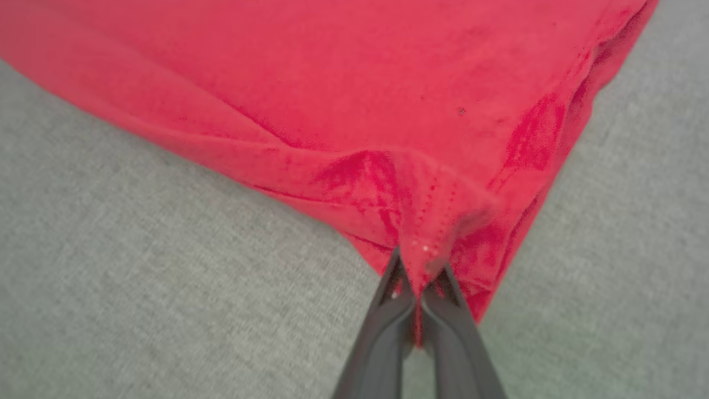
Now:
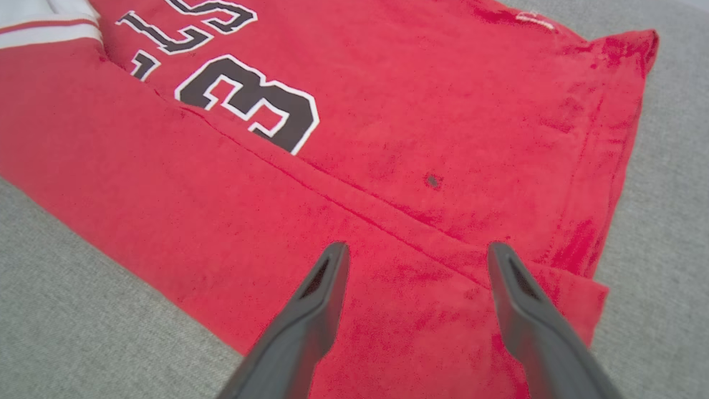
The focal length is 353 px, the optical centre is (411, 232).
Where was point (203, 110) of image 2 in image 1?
moved
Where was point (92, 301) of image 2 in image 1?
[29, 194]
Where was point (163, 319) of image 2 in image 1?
[103, 220]
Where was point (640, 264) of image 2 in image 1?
[646, 220]
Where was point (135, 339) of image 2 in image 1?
[70, 238]
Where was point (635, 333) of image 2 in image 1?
[630, 292]
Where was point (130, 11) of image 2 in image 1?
out of view
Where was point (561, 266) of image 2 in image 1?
moved
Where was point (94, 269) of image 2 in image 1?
[35, 160]
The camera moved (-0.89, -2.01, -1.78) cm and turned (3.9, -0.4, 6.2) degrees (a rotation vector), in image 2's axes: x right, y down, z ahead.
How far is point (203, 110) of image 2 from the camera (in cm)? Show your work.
Same point in image 1: it moved, so can't triangulate
Depth by eye ≈ 18.0 cm
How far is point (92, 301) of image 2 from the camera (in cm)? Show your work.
Same point in image 1: (29, 194)
Lens distortion: too large to triangulate
Depth by eye ≈ 14.9 cm
